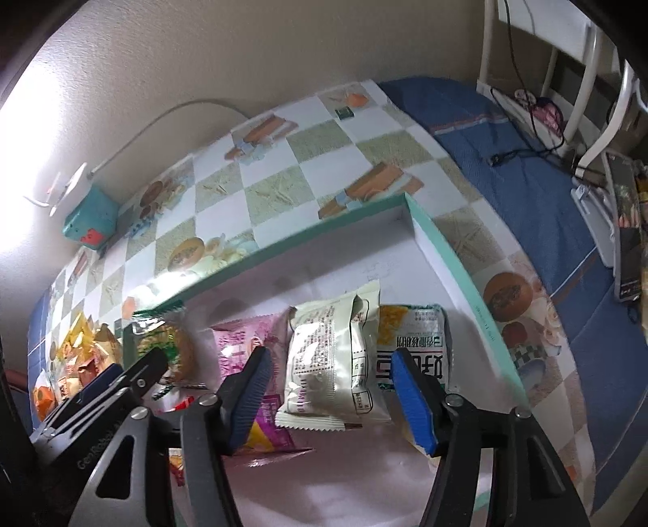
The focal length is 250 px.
Input: Camera-wise, the teal-rimmed box at pixel (454,260) or the cream packet at pixel (328,365), which is closer?
Output: Should be the cream packet.
Input: Determine whether the spot at pixel (438,86) is positioned at a distance of less than 64 cm from the camera. (Y/N)
Output: Y
Input: Range to the spot at pixel (232,170)?
Output: It's roughly 26.9 cm from the lens.
Input: Assess if the spot at pixel (507,365) is at a larger distance from the camera than the spot at pixel (130,359). (Y/N)
Output: N
Input: Figure out whether the spot at pixel (470,194) or the spot at pixel (419,127) is nearer the camera.
Output: The spot at pixel (470,194) is nearer.
Input: Depth estimate for the spot at pixel (395,296), please.
Output: Depth: 18.1 cm.
Input: What is the true 3D distance from the teal-rimmed box at pixel (454,260) to the spot at pixel (470,194)?
Output: I'd say 10.1 cm.
